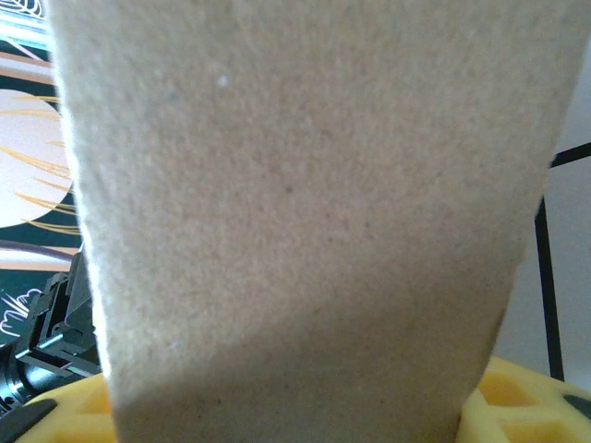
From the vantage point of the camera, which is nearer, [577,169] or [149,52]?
[149,52]

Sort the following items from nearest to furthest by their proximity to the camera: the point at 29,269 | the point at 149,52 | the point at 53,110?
the point at 149,52 → the point at 29,269 → the point at 53,110

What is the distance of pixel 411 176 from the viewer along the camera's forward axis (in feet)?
0.159

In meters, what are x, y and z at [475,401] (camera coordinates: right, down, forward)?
(0.030, 0.029, 0.060)

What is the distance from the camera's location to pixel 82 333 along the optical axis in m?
0.198

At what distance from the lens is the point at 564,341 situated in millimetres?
106

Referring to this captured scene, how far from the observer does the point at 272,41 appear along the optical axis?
41mm

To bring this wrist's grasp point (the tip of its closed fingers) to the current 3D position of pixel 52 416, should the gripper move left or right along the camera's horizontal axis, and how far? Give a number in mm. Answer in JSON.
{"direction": "left", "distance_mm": 42}

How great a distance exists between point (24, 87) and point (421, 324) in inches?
33.57

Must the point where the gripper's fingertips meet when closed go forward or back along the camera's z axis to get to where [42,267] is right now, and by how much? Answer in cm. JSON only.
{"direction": "forward", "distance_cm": 54.0}

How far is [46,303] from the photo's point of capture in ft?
0.699

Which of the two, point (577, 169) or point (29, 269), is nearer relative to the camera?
point (577, 169)

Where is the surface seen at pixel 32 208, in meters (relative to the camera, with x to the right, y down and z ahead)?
(-0.469, -0.031, 0.645)

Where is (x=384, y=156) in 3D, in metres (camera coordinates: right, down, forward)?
(0.012, -0.009, 0.047)

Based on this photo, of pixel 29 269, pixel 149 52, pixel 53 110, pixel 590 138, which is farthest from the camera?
pixel 53 110

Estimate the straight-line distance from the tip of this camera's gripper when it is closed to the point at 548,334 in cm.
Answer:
8.1

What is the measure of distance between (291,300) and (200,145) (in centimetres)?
2.4

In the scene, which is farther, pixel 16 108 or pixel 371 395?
pixel 16 108

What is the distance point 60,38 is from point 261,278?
3.6 cm

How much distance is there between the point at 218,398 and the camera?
0.056m

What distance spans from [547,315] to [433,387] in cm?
7.9

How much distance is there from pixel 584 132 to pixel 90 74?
12.6cm

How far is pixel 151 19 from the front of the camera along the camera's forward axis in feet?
0.128

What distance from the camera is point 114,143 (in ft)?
0.141

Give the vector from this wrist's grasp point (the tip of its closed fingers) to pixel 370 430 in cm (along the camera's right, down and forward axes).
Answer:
(1.1, 0.1, -3.1)

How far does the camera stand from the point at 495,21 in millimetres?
43

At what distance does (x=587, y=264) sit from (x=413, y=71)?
3.72 inches
